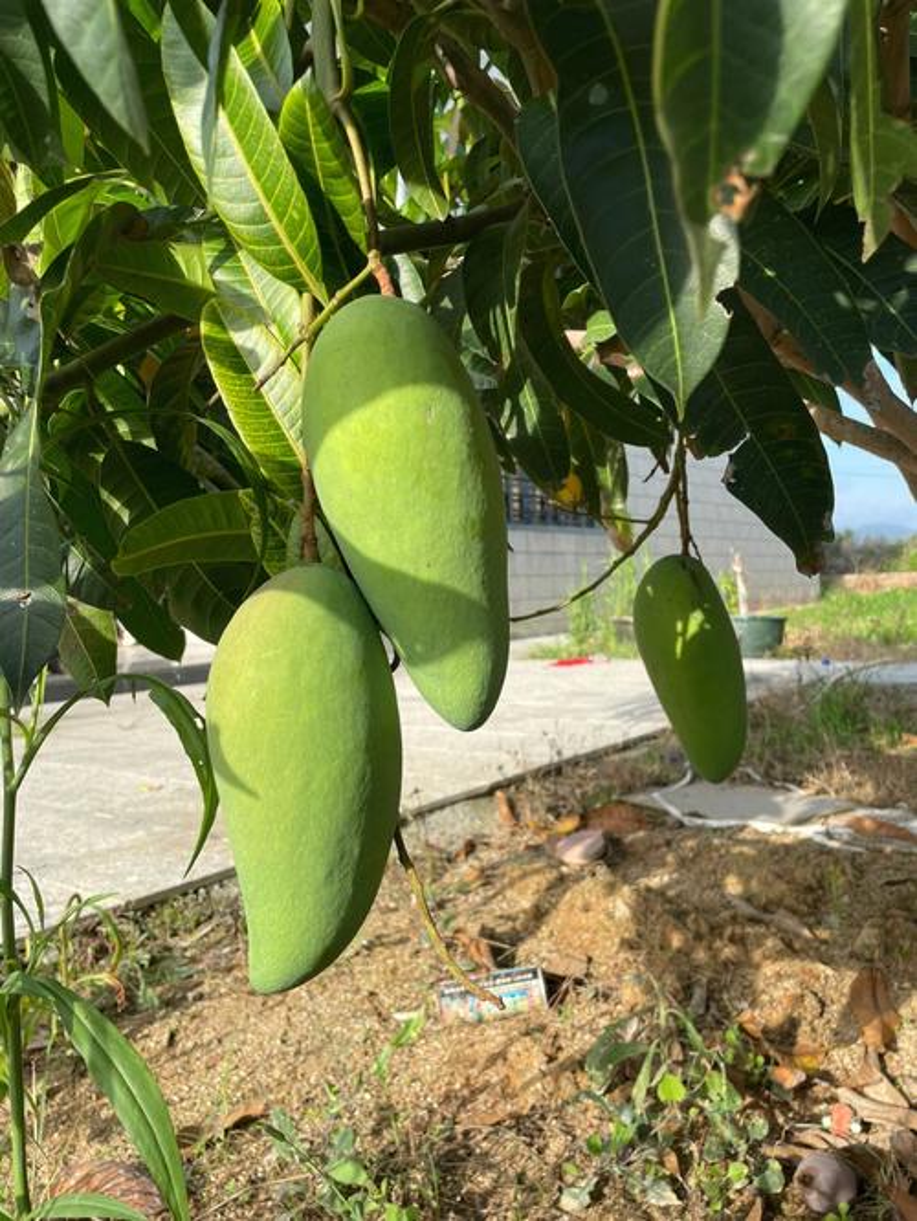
Which of the mango leaf seen at [765, 440] and the surface at [397, 325] is at the front, depth-wise? Between the surface at [397, 325] and the mango leaf seen at [765, 440], the nearer to the camera turns out to be the surface at [397, 325].
depth of the vine stem seen at [435, 930] In camera coordinates, the vine stem seen at [435, 930] has a depth of 0.687 meters.
How far away does the small plant seen at [675, 1117] sit from the point where this was shot? The small plant seen at [675, 1117] has a depth from the camera of 1.433 meters.
Between the surface at [769, 893] and the surface at [798, 459], which is nearer the lens? Of the surface at [798, 459] and the surface at [769, 893], the shallower in depth is the surface at [798, 459].
Checking: how far is the small plant seen at [675, 1117] from the surface at [769, 893]? The straight-line distance between the small plant seen at [675, 1117] and the surface at [769, 893] is 0.479 meters.
Distance between the vine stem seen at [435, 930] and the green mango seen at [413, 495] please The vine stem seen at [435, 930] and the green mango seen at [413, 495] sit about 0.175 meters from each other.
